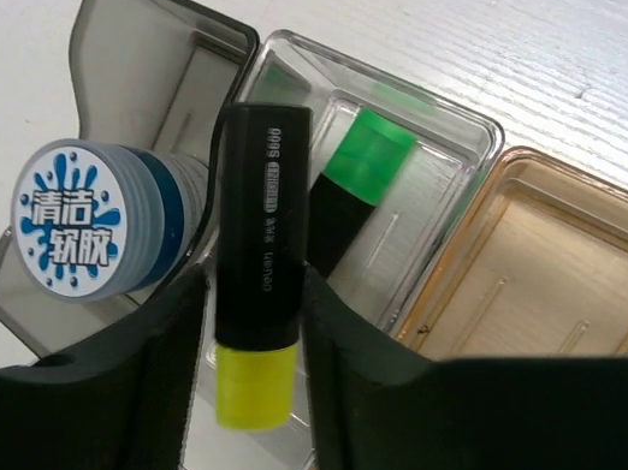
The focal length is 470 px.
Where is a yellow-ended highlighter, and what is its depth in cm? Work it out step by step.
Pixel: (264, 184)
Edges: (256, 430), (266, 104)
Apparent size = √((266 - 256)² + (430 - 104)²) = 326 px
Real size ≈ 10.2 cm
Depth = focal length × real size / apparent size = 470 × 10.2 / 326 = 14.7 cm
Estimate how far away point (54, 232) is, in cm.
18.3
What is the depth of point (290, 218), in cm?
14.0
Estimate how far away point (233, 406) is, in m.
0.150
